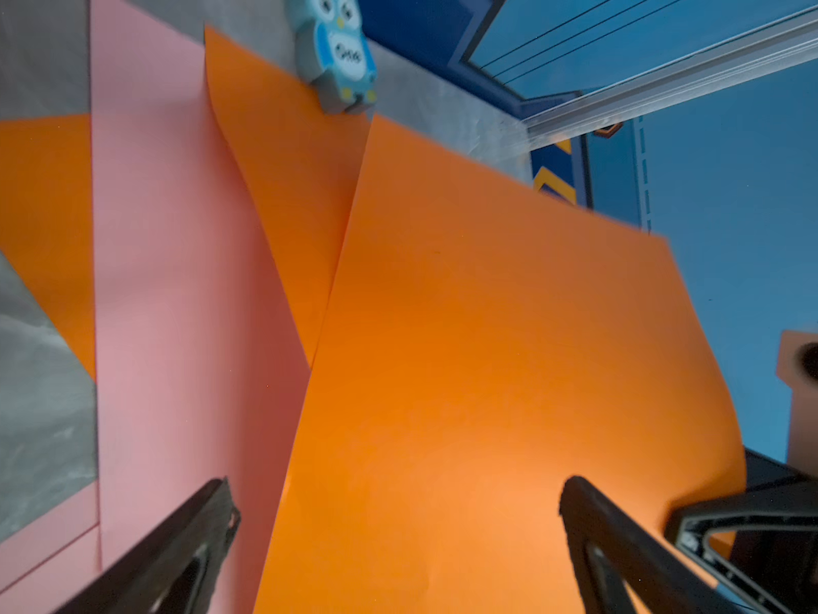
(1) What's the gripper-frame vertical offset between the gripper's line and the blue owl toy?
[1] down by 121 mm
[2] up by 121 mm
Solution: [2] up by 121 mm
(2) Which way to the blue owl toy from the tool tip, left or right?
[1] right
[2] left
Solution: [2] left
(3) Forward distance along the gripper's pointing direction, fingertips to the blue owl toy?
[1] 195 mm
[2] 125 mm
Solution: [1] 195 mm
